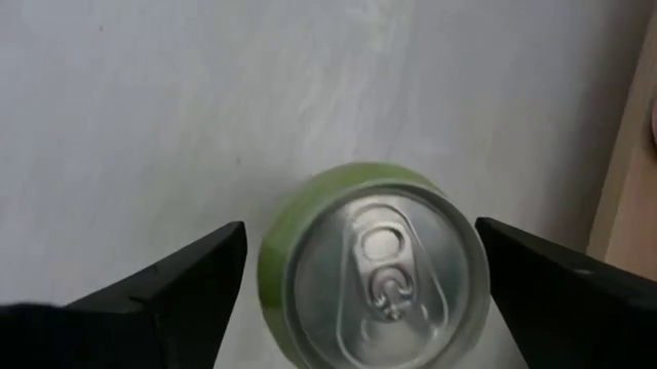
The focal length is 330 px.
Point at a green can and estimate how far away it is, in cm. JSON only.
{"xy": [373, 267], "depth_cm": 8.2}
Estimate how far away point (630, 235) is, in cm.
19.3
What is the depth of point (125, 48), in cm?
18.8
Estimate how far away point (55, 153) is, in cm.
17.9
